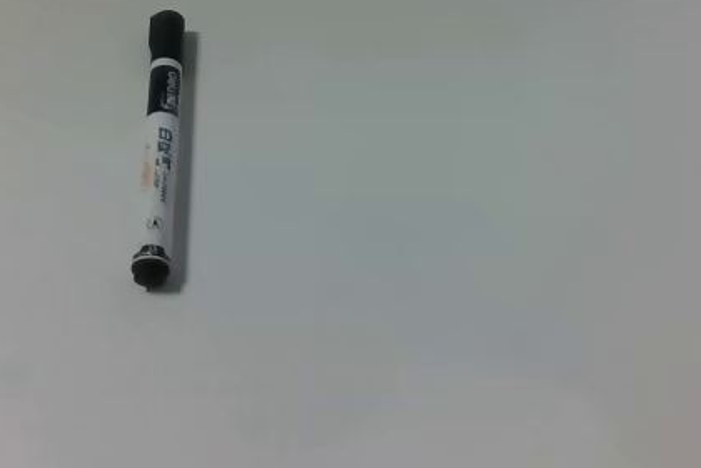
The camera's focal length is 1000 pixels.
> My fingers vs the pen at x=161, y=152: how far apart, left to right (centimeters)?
Left: 6.7 cm.
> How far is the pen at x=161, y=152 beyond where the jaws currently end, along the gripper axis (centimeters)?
~29.5 cm.
